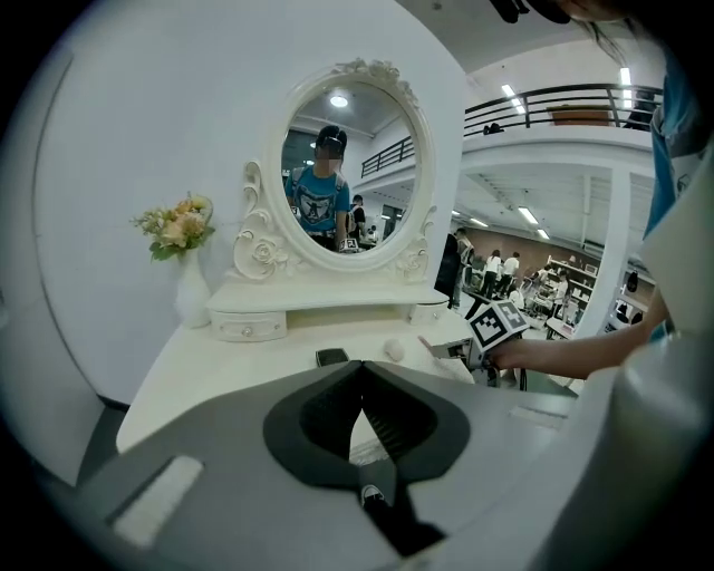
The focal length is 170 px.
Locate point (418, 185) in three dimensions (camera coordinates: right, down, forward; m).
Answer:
(0.216, -0.356, 0.539)

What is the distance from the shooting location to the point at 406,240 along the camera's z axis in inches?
22.54

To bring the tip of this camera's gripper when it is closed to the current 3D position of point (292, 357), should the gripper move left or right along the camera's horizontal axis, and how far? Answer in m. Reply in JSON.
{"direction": "left", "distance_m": 0.152}

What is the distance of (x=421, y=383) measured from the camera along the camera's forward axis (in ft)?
0.251

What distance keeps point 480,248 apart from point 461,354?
506.0 centimetres

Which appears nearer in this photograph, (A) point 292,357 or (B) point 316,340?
(A) point 292,357

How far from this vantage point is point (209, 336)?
322 millimetres

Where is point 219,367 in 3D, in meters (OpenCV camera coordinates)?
(-0.276, 0.165, 0.257)

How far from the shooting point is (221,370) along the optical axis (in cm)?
25.2

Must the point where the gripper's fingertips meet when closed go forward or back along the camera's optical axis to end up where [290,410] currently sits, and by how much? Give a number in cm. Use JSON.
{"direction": "back", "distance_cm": 5.5}

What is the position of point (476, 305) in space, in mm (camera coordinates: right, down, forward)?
(927, 165, 1164)

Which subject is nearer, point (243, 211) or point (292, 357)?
point (292, 357)

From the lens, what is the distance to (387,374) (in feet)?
0.288

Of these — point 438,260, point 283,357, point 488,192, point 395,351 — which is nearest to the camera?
point 283,357

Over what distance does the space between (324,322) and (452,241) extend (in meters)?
1.352

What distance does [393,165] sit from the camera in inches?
162.02

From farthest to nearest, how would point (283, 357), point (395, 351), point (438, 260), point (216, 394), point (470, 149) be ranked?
point (470, 149), point (438, 260), point (395, 351), point (283, 357), point (216, 394)

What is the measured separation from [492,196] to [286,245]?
4.315m

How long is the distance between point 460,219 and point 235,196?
4864 mm

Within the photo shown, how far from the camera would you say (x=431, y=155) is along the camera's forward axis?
47.9 cm

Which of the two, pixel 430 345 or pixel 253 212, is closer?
pixel 253 212

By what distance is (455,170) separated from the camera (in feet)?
1.954

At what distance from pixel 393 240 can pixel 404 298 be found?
0.206 m

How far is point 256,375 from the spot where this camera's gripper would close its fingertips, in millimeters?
287

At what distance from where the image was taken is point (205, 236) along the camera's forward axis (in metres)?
0.357

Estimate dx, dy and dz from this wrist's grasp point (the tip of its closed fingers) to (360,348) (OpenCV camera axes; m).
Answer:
(-0.003, 0.108, 0.295)

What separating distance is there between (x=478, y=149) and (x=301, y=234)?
3080 millimetres
